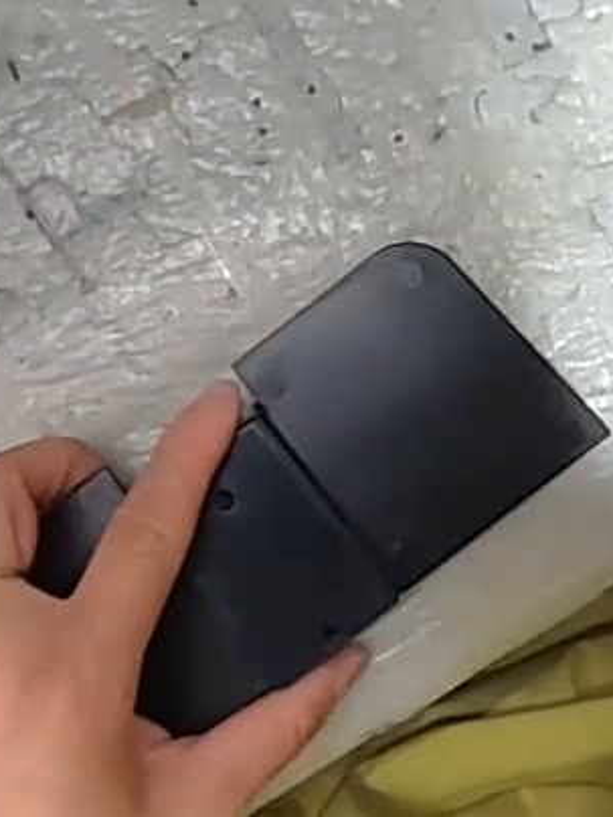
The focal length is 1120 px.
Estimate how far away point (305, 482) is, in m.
0.268
